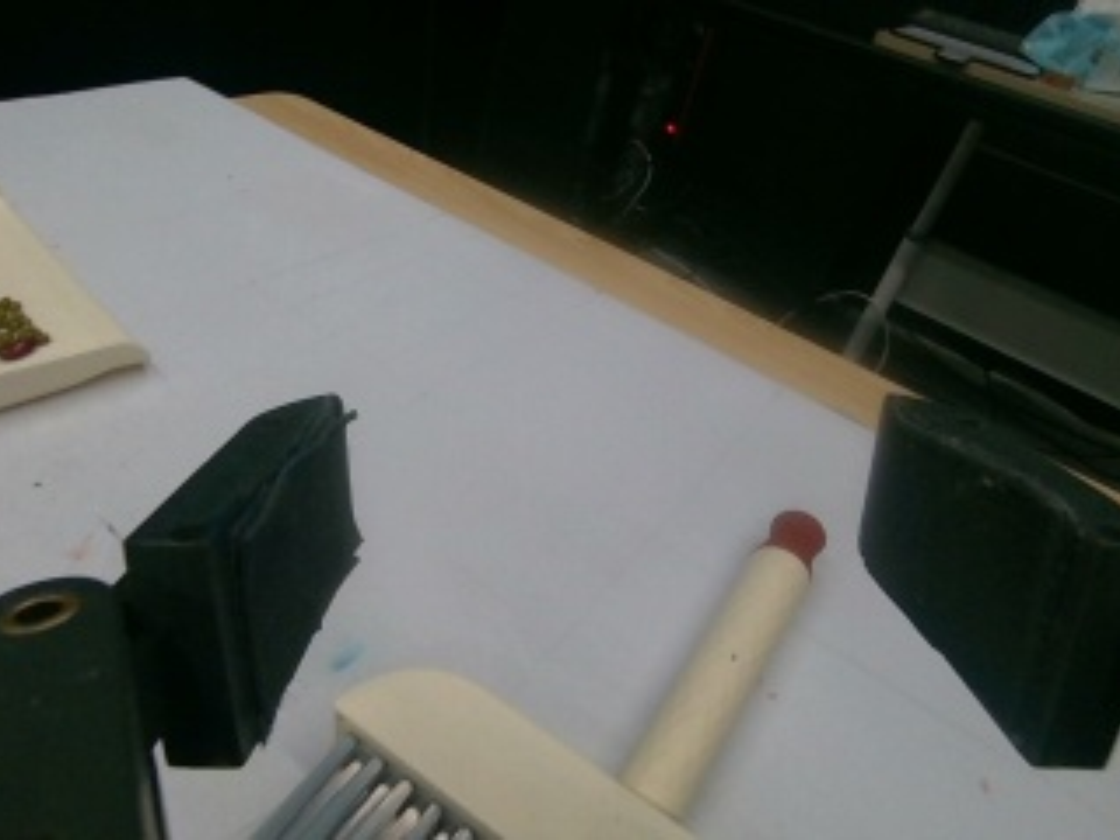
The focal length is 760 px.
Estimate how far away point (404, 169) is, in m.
0.57
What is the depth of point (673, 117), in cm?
189.0
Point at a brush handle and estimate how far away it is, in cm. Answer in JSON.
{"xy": [677, 754], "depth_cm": 21.0}
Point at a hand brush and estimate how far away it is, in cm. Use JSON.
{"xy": [442, 768], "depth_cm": 19.1}
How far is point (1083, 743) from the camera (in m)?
0.07
